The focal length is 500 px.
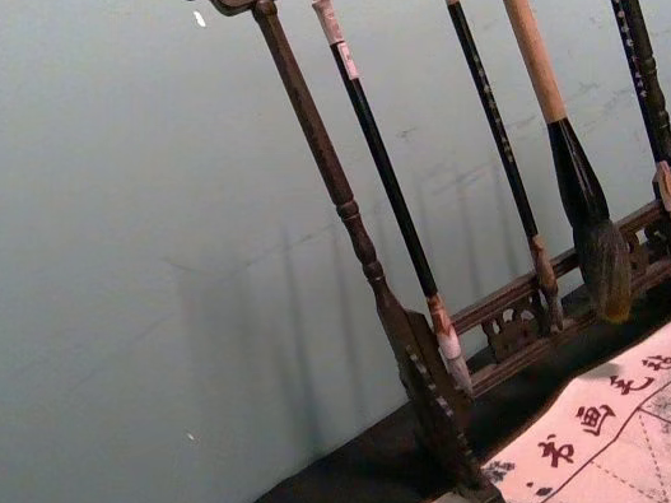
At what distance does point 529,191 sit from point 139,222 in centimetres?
32.2

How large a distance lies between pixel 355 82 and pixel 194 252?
17.3 centimetres

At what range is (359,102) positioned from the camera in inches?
10.79

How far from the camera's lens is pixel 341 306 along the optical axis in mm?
401

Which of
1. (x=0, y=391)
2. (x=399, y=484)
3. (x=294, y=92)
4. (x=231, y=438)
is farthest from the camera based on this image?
(x=231, y=438)

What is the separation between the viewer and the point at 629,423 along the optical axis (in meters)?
0.28

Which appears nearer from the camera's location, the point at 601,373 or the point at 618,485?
the point at 618,485

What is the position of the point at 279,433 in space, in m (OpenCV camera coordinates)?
(-0.044, 0.141, 0.394)

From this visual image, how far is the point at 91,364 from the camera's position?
1.144 feet

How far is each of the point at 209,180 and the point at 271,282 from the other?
0.09 metres

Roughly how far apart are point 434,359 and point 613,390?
116 millimetres

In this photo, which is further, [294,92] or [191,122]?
[191,122]

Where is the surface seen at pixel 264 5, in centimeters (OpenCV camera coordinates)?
(-3.3, -11.5, 23.0)

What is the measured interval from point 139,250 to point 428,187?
22.8 centimetres

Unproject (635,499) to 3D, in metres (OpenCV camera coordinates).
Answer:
(0.145, 0.120, 0.244)

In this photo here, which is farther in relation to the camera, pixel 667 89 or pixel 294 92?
pixel 667 89

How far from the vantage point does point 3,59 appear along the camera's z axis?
0.31 meters

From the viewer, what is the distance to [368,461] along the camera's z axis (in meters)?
0.33

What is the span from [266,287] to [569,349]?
0.21m

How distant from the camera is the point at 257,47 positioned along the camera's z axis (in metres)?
0.36

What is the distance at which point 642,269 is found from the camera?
32.7 centimetres

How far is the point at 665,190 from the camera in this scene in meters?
0.31

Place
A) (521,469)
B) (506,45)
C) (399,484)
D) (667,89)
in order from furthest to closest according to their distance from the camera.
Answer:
(667,89) > (506,45) > (399,484) > (521,469)
